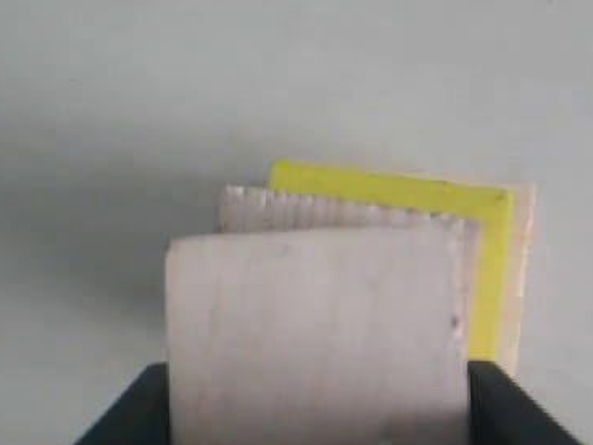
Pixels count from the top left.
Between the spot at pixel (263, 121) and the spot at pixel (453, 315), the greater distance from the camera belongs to the spot at pixel (263, 121).
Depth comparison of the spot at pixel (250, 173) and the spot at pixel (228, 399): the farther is the spot at pixel (250, 173).
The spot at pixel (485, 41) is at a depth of 32.8 centimetres.
